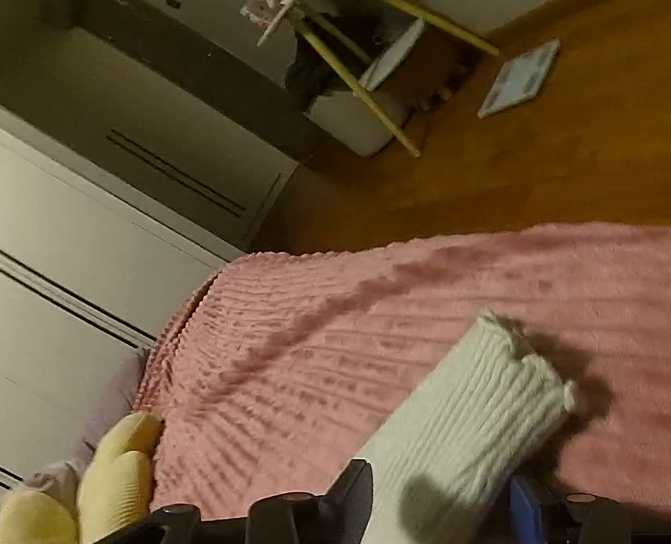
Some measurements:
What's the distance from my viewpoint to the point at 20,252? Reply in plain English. It's roughly 1.92 m from the lens.
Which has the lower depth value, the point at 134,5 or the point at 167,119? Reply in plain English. the point at 134,5
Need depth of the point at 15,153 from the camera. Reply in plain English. I'd estimate 1.91 m.
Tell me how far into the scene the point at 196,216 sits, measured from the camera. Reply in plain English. 3.68 m or so.
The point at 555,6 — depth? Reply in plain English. That's 1.48 m.
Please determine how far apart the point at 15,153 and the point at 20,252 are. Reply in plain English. About 0.41 m, straight-line.
